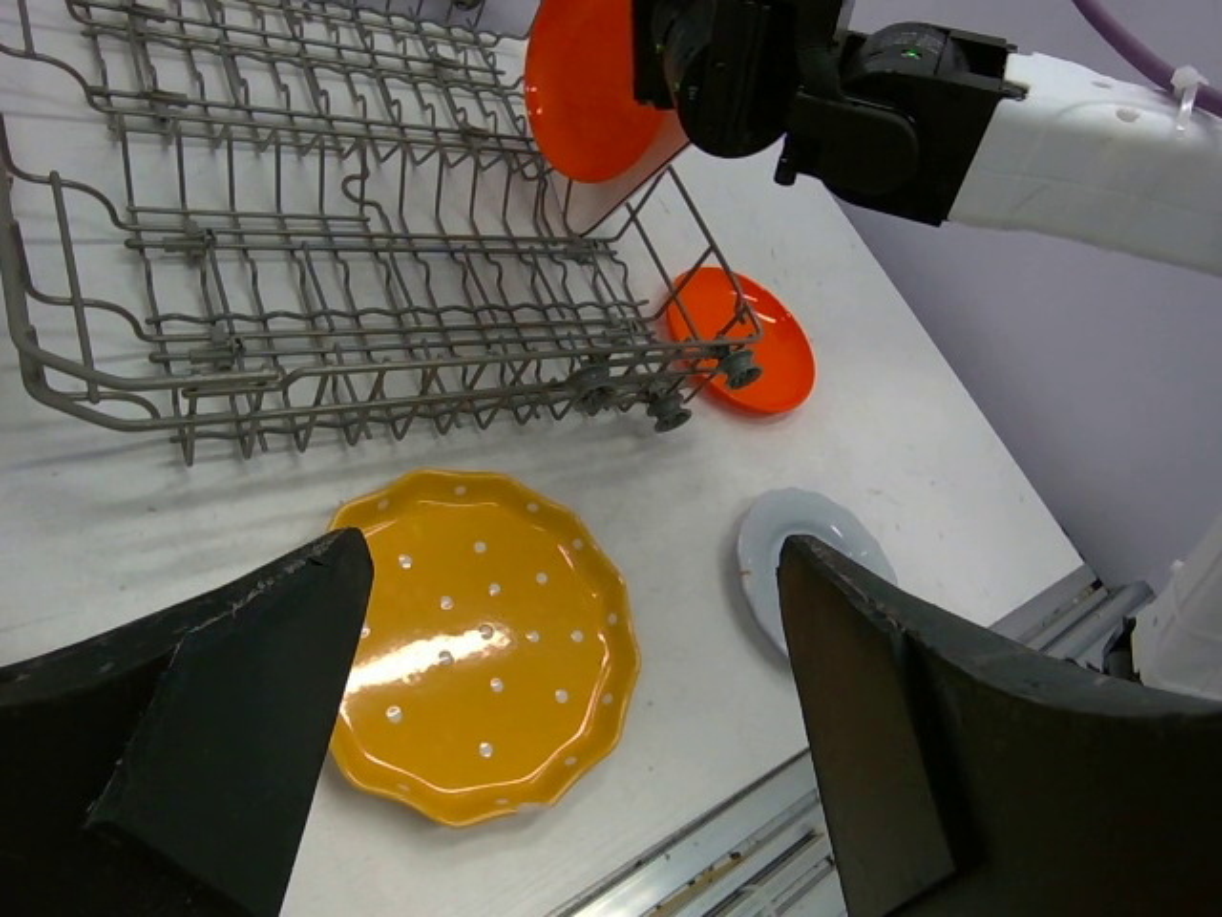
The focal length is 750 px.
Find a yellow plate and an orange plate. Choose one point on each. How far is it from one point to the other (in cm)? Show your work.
Yellow plate: at (499, 660), depth: about 41.8 cm
Orange plate: at (592, 128), depth: about 54.8 cm
Offset across the image: about 35.9 cm
Depth offset = 54.8 - 41.8 = 13.0 cm
Distance = sqrt(offset across the image^2 + depth offset^2) = sqrt(35.9^2 + 13.0^2) = 38.2 cm
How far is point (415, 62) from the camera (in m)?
0.646
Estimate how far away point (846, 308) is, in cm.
77.1
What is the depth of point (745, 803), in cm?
45.2
